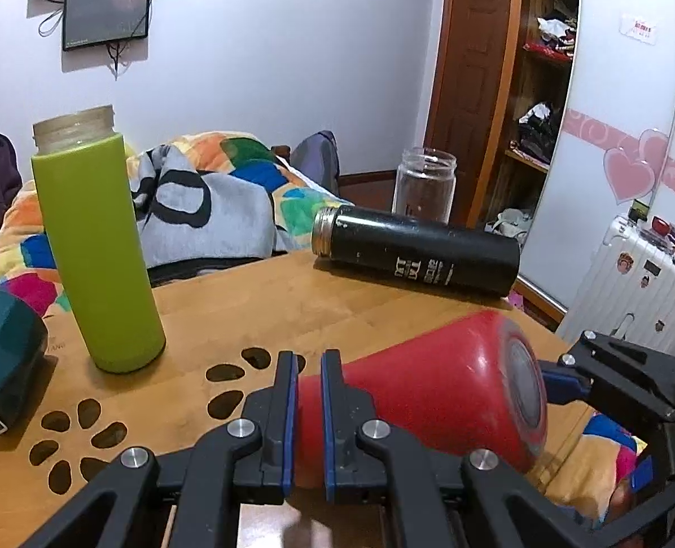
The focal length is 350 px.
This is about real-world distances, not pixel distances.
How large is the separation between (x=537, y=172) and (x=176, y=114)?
1815 millimetres

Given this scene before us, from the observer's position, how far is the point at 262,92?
1637 millimetres

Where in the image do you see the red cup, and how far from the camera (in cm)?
[432, 395], 9.5 cm

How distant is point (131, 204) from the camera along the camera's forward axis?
0.187 m

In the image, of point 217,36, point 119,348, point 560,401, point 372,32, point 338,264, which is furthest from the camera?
point 372,32

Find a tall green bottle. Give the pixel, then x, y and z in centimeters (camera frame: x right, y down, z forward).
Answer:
[96,248], at (-14.1, -1.5, 16.8)

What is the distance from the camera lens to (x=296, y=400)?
9.3cm

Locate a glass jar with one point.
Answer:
[426,184]

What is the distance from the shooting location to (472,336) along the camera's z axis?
0.321ft

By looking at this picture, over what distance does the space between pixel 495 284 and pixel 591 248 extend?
1.191 metres

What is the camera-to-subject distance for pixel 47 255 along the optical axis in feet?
1.577

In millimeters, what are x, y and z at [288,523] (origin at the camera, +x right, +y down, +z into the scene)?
(-23, 128, 143)

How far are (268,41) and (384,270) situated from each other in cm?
169.9

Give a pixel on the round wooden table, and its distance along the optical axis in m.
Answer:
(223, 305), 0.297 m

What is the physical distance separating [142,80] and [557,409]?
1.786 metres

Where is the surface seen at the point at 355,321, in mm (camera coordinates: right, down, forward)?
(15, 40, 293)

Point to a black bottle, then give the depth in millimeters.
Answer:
(418, 254), 322 millimeters

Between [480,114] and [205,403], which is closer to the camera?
[205,403]

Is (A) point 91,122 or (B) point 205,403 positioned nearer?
(A) point 91,122

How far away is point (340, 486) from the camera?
64mm

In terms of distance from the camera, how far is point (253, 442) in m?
0.073

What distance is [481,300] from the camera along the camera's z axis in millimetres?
336
